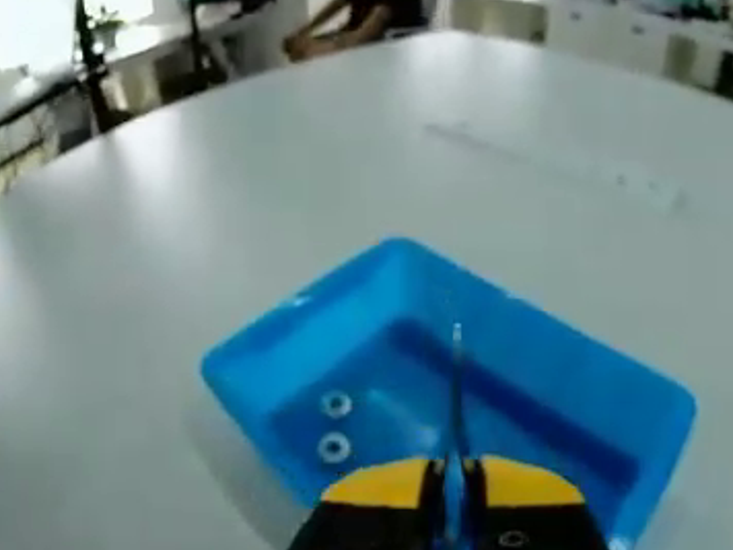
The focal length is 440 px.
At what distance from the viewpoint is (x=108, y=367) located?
0.247 metres

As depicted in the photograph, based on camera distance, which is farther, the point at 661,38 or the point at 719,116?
the point at 661,38

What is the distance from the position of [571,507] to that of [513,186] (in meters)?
0.335

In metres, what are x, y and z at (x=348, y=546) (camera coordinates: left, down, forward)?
(0.005, 0.047, 0.066)

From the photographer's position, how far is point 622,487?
156 millimetres

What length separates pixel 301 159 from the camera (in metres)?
0.441

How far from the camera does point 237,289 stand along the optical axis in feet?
0.967

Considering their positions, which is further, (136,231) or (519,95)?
(519,95)

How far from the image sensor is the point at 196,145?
510mm

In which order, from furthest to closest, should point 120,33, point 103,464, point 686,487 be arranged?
point 120,33, point 103,464, point 686,487

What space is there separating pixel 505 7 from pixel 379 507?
3587mm

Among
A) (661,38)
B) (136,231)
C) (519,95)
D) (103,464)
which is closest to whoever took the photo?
(103,464)

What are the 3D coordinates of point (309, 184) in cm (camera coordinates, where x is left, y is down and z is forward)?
(5.4, -8.3, 39.9)

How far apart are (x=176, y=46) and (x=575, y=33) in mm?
2160

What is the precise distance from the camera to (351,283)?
0.220m

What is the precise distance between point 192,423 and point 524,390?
173 mm

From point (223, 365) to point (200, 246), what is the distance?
185mm

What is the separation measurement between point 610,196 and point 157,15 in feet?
13.766

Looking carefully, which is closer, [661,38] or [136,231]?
[136,231]

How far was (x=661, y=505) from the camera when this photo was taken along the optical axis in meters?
0.146

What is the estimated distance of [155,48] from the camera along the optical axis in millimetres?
1649

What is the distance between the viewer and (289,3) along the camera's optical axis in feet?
11.802

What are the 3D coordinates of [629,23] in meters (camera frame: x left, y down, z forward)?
(-1.367, -1.368, 1.759)
